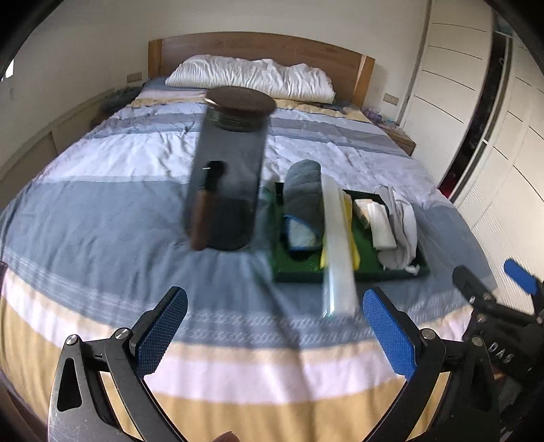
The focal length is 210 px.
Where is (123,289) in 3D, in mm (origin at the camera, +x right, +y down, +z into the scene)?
(-238, 93, 259)

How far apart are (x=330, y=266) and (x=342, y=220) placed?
0.095m

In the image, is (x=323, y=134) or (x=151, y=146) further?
(x=323, y=134)

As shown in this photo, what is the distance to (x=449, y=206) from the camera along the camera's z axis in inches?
22.67

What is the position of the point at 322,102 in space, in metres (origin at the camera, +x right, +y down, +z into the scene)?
(0.312, -0.829, 1.153)

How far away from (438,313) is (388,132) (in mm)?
1612

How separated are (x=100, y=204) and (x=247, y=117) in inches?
16.25

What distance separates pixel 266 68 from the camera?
41.46 inches

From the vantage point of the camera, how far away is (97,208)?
0.357 metres

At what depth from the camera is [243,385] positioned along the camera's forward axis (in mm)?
208

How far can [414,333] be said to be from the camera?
64mm

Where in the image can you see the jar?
(227, 170)

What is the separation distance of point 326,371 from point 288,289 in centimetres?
13.8

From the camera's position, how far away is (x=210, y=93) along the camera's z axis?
201 mm

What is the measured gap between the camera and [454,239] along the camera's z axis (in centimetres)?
45.1

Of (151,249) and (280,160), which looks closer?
(151,249)

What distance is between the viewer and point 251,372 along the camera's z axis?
0.732 ft

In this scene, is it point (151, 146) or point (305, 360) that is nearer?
point (305, 360)
